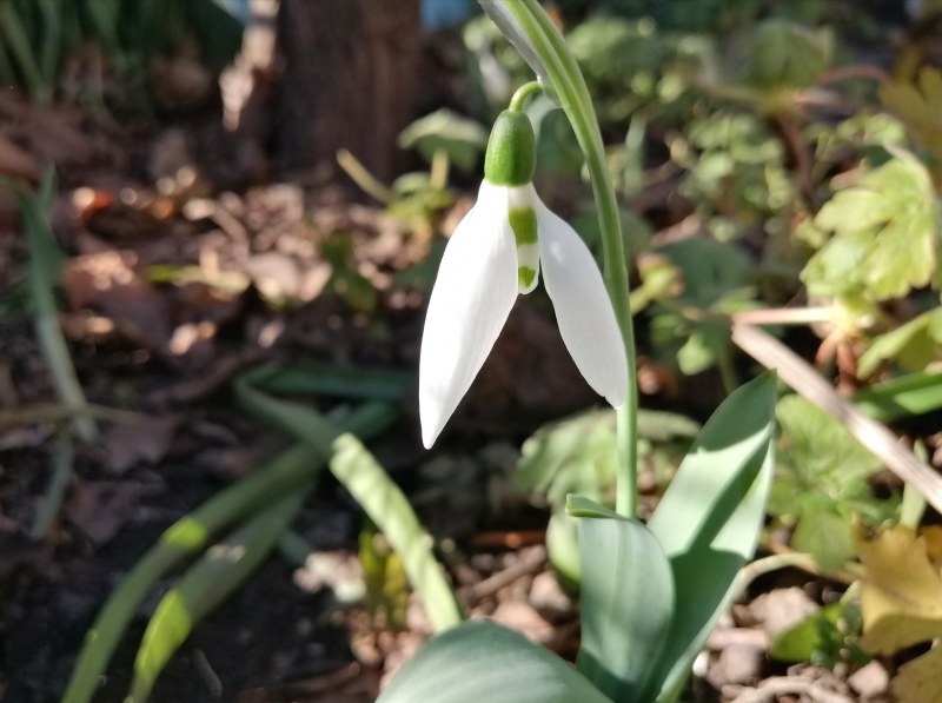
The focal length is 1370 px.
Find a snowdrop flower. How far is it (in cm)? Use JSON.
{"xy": [504, 273], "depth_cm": 13.3}
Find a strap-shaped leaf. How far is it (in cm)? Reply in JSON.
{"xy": [714, 522], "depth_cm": 15.0}
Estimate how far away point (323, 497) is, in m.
0.223
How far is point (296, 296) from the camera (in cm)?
26.6
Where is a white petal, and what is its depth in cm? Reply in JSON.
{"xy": [466, 307], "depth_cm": 13.2}
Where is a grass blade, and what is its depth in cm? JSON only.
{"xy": [46, 300], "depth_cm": 23.3}
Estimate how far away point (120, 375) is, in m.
0.248
